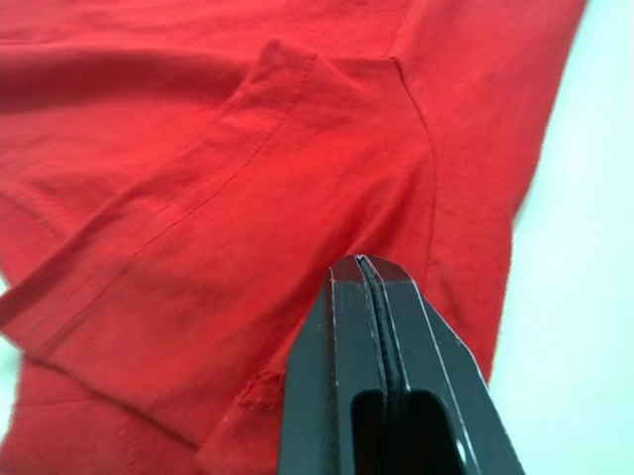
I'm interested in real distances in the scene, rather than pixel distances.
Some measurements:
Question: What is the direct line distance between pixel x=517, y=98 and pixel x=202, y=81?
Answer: The distance separating pixel x=517, y=98 and pixel x=202, y=81 is roughly 11.5 centimeters.

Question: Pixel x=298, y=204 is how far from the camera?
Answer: In this image, the depth of pixel x=298, y=204 is roughly 11.4 centimeters.

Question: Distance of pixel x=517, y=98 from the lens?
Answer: In this image, the depth of pixel x=517, y=98 is roughly 13.8 centimeters.

